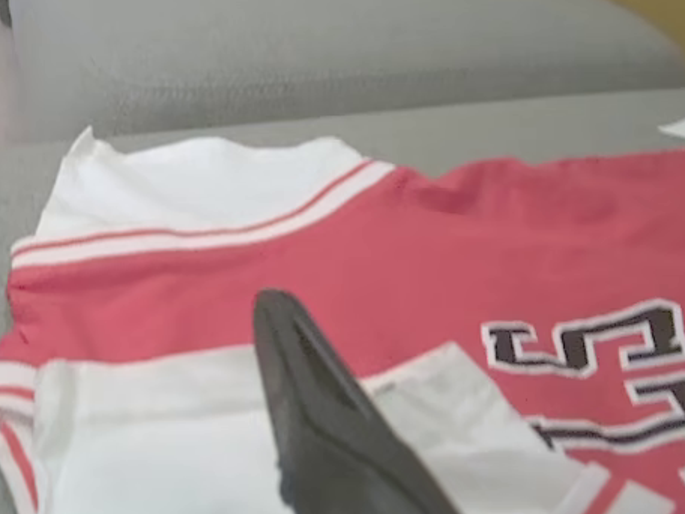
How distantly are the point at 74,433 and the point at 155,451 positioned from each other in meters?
0.022

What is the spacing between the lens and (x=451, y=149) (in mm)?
390

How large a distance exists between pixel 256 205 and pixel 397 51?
367 millimetres

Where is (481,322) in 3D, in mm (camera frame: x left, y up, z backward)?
(-41, -20, -254)

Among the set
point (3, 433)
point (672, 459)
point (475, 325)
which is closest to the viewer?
point (3, 433)

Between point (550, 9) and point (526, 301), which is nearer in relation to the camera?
point (526, 301)

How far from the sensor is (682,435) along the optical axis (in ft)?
0.756

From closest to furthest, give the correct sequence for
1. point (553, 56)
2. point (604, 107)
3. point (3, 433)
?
1. point (3, 433)
2. point (604, 107)
3. point (553, 56)

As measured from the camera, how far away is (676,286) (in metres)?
0.286

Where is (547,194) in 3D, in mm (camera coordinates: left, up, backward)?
(-76, 25, -327)

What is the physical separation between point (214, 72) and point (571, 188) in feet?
1.040

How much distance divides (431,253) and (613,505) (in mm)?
112

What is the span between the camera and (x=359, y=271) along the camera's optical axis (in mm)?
266

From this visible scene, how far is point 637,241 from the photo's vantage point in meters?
0.315

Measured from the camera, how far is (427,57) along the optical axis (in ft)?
2.086

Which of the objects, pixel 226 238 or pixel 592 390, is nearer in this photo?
pixel 592 390

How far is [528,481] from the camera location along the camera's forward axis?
0.192 meters

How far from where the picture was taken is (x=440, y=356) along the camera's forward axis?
0.692 feet

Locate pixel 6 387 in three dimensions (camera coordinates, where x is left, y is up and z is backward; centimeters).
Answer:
(9.2, -3.7, -19.1)

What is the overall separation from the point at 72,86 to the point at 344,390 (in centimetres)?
56.8

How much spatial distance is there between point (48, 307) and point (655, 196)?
0.249 m

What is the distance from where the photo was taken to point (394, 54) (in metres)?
0.627

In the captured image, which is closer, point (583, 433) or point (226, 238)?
point (583, 433)
